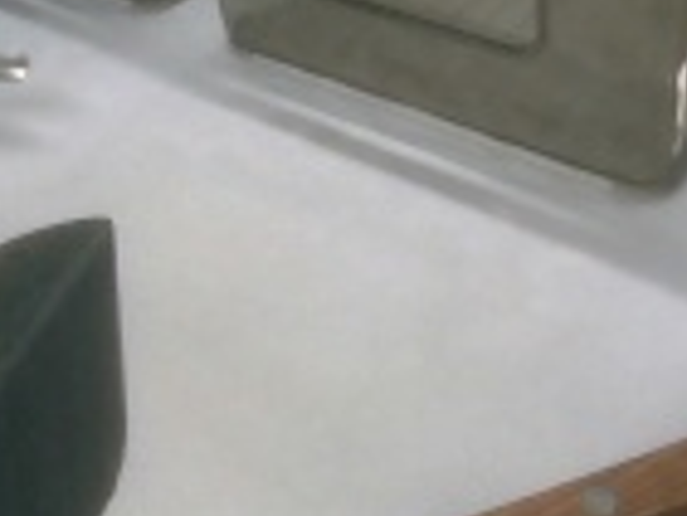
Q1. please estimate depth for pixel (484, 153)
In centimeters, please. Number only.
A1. 27.6

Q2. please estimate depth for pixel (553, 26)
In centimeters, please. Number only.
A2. 24.0

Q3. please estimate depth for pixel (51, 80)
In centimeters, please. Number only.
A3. 32.8

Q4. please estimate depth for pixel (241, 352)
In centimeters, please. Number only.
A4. 23.8

